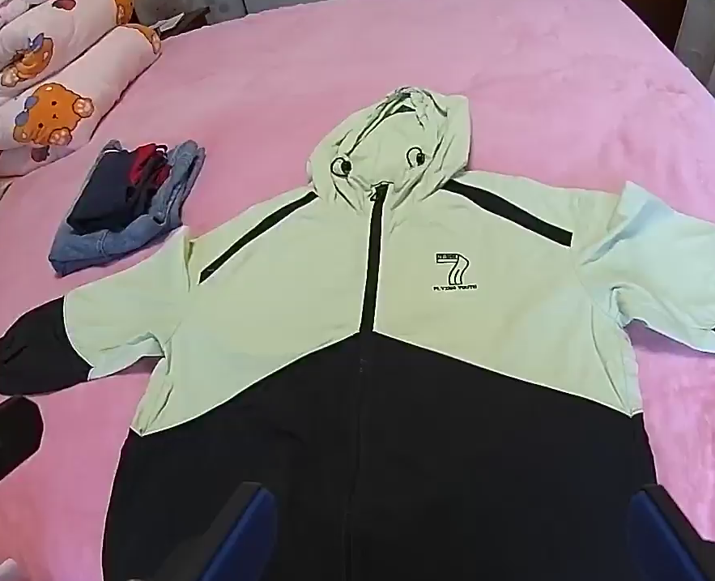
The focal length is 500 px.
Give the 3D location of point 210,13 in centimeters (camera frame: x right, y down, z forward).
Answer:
(-81.7, -143.5, 222.4)

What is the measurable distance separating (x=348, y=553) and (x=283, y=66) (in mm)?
1120

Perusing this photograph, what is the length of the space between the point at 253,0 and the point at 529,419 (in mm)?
2454

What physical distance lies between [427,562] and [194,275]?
48.4cm

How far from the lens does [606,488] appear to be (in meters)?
0.37

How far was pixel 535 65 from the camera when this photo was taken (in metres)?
0.92

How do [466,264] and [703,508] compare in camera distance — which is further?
[466,264]

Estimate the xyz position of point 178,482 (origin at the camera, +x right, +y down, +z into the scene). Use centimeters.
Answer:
(-19.7, 19.4, 47.7)

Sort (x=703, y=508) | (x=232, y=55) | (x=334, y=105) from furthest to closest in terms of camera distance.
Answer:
(x=232, y=55) > (x=334, y=105) > (x=703, y=508)

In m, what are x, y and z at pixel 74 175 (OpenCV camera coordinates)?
(-0.729, -0.304, 1.094)

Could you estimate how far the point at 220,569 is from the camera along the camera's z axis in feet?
0.28

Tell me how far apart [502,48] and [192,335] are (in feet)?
2.92

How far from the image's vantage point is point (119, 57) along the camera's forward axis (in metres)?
1.34

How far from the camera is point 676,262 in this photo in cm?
50.1

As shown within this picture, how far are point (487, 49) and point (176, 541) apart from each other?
1.09 m

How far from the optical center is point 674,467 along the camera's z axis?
37.0 cm

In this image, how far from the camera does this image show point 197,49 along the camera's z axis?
1475mm

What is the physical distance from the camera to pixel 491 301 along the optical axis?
21.00 inches

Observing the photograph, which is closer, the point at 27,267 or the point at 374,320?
the point at 374,320

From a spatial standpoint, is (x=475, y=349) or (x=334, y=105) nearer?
(x=475, y=349)

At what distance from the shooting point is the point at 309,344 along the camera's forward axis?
21.82 inches

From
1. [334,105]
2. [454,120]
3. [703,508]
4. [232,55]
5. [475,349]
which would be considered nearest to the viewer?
[703,508]

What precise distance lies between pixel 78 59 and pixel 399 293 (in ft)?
4.40
